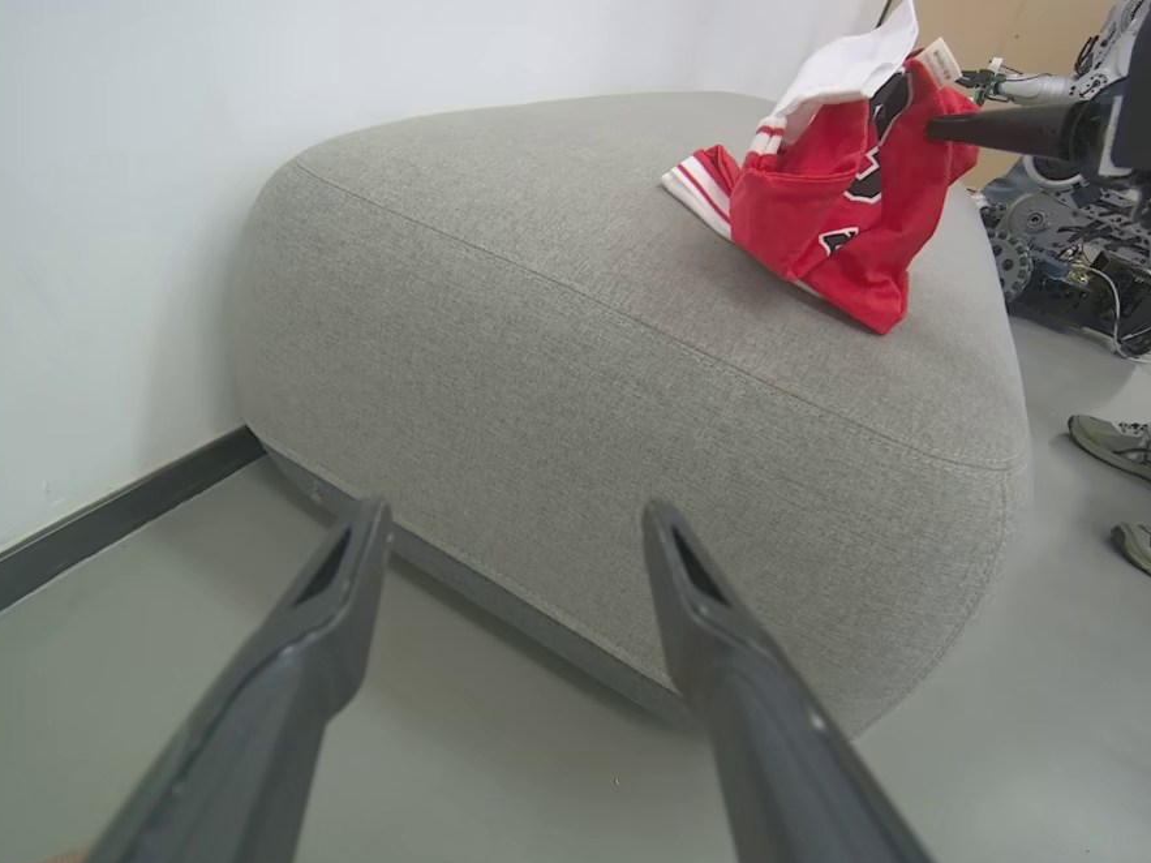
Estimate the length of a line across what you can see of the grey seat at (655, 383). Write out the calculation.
Real size ≈ 50.1 cm
Edge pixels: (252, 207), (1013, 539)
Size in the image = √((1013 - 252)² + (539 - 207)²) = 830 px
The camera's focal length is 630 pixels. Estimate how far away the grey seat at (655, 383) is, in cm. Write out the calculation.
Depth = focal length × real size / size in the image = 630 × 50.1 / 830 = 38.0 cm
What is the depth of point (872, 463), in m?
0.318
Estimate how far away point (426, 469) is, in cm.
42.8
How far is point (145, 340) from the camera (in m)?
0.457
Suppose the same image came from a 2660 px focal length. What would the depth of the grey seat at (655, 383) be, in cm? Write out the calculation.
Depth = focal length × real size / size in the image = 2660 × 50.1 / 830 = 160.6 cm
